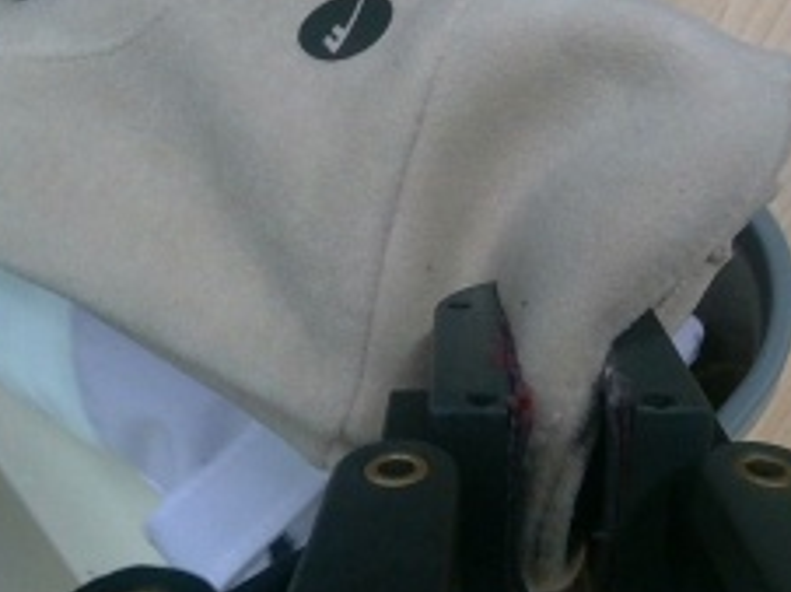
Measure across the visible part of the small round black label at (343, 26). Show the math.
True size ≈ 1.7 cm
Endpoints: (302, 47), (387, 4)
Size in pixels = √((387 - 302)² + (47 - 4)²) = 95 px
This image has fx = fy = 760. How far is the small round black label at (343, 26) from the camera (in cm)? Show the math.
Depth = focal length · true size / size in pixels = 760 · 1.7 / 95 = 13.6 cm
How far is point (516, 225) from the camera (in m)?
0.109
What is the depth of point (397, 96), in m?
0.117
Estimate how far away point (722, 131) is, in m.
0.099
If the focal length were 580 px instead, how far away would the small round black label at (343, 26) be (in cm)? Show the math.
Depth = focal length · true size / size in pixels = 580 · 1.7 / 95 = 10.4 cm
